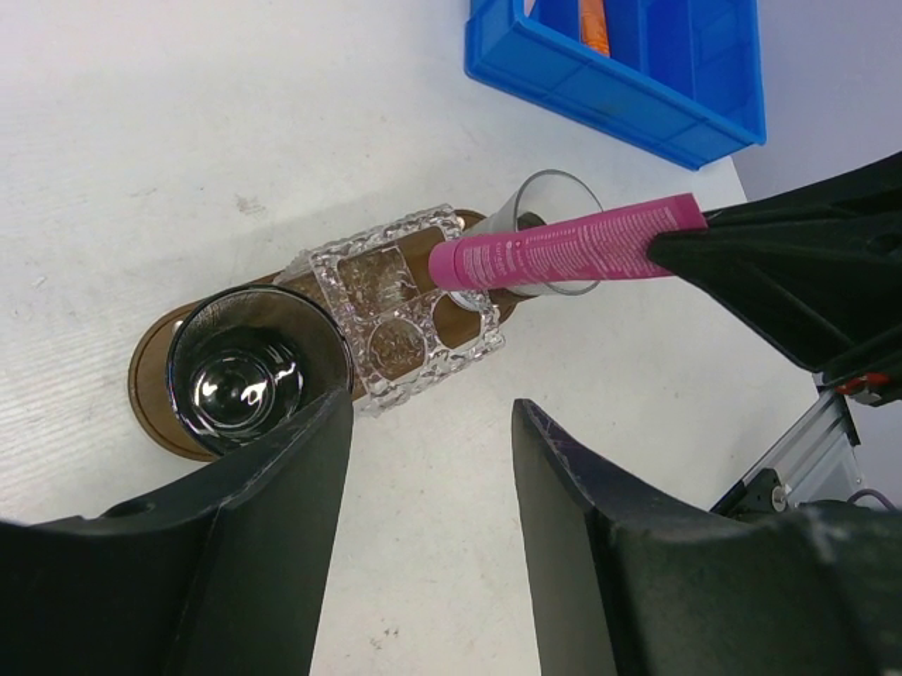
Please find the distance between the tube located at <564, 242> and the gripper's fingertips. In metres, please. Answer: 0.125 m
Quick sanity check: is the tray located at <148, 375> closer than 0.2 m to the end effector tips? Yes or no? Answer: No
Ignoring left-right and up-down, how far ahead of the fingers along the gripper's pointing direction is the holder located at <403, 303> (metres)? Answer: 0.141 m
